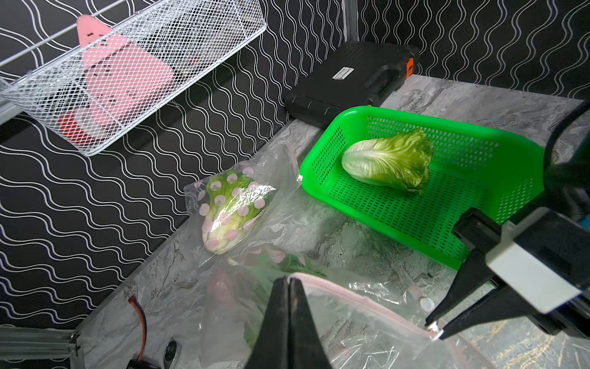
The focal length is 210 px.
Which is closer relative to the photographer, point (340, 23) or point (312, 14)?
point (312, 14)

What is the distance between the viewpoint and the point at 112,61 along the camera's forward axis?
29.2 cm

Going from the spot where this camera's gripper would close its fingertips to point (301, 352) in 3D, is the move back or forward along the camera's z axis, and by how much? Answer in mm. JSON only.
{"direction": "back", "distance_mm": 38}

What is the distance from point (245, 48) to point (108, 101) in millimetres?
368

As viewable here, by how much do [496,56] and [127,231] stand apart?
1056 millimetres

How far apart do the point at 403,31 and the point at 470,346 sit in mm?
778

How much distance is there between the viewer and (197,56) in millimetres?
356

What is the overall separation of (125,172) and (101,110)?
21.3 centimetres

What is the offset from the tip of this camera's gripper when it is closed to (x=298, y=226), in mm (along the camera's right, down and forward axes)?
(19, 64, 386)

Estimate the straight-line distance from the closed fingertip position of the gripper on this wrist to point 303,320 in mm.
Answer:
28

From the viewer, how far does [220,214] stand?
0.454 m

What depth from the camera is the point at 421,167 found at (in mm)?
387

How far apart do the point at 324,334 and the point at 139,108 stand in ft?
1.441

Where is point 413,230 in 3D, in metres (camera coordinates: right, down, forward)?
(0.242, 0.103, 0.406)

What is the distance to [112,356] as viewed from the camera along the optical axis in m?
0.431

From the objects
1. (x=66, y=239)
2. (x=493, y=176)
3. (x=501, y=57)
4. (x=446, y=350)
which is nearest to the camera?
(x=446, y=350)

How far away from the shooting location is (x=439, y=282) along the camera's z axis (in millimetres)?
348

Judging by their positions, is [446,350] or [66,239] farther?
[66,239]

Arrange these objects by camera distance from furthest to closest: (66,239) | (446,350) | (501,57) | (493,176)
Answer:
1. (501,57)
2. (66,239)
3. (493,176)
4. (446,350)

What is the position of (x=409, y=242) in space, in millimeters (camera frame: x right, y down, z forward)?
(189, 101, 329)

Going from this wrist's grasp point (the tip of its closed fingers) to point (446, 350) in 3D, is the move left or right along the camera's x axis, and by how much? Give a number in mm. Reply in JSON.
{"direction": "right", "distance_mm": 226}

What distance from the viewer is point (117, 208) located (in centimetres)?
48.4

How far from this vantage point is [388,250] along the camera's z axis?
0.400 metres

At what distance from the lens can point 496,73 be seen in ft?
1.897

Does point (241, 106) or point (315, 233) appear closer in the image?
point (315, 233)

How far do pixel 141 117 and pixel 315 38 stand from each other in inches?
23.81

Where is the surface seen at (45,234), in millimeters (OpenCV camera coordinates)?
(-495, 114, 416)
